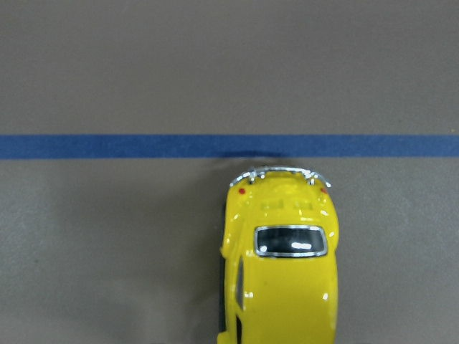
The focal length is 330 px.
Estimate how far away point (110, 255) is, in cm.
14.7
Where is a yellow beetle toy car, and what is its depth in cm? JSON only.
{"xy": [280, 276], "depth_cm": 11.4}
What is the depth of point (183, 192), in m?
0.145
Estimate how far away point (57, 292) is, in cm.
14.8
